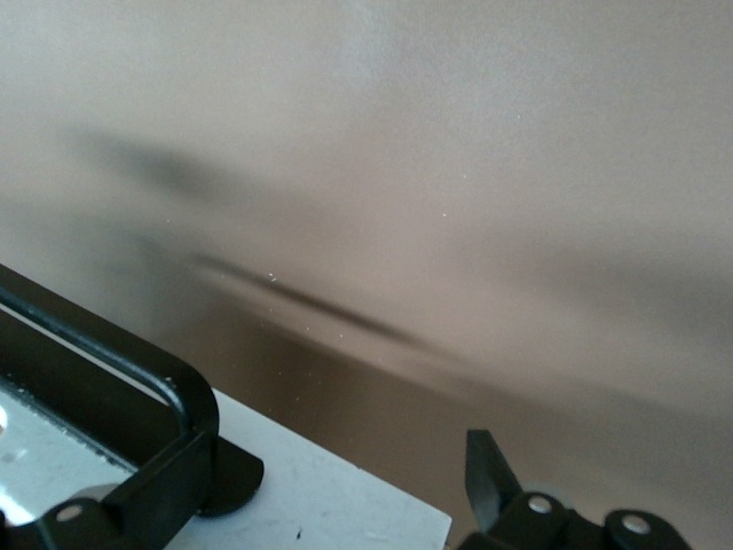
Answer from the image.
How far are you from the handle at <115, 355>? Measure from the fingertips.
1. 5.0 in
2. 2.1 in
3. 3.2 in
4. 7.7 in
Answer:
3
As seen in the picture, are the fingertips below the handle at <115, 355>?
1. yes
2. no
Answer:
1
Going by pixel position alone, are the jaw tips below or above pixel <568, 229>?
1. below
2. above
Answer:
1
